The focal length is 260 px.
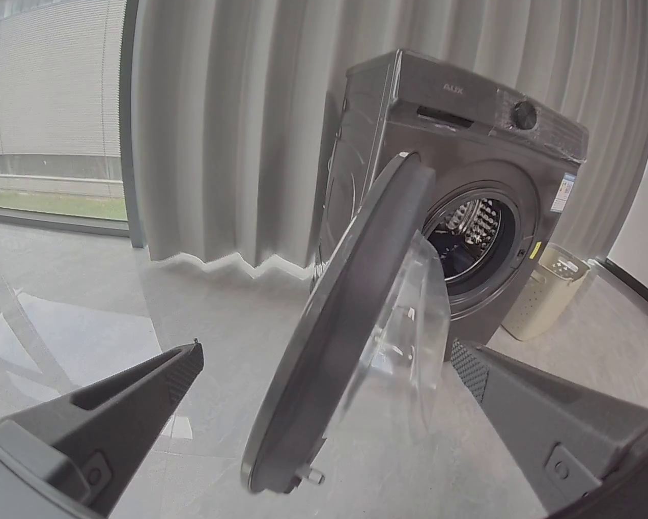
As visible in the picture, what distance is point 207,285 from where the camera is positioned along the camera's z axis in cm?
100.4

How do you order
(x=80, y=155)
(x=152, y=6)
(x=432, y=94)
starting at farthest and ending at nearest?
1. (x=80, y=155)
2. (x=152, y=6)
3. (x=432, y=94)

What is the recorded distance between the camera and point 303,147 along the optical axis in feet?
2.88

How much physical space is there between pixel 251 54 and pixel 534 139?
845 millimetres

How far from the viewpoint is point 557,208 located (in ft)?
1.81

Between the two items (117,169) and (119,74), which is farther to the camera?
(117,169)

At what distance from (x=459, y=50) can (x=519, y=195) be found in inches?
26.14

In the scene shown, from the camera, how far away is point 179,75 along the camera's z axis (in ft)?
2.20

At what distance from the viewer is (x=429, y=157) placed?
0.43m

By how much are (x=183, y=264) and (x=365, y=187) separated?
0.93 meters

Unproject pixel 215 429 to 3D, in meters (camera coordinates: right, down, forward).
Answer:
(-0.263, 0.431, 0.585)

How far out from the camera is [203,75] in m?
0.66

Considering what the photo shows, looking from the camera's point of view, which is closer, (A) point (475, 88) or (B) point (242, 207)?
(A) point (475, 88)

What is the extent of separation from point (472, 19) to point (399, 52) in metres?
0.78

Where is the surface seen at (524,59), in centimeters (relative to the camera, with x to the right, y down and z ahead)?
(88.0, -81.5, 75.4)

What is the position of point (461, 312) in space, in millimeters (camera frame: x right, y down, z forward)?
(390, 161, 711)

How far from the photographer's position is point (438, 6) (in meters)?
0.61

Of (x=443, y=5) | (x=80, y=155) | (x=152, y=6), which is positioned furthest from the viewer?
(x=80, y=155)

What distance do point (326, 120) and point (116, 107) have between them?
88.3 cm

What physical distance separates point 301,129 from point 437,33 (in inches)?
24.11

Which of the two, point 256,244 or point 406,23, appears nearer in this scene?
point 406,23

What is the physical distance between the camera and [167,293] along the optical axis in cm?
91.9

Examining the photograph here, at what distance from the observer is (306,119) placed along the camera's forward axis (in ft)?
2.69
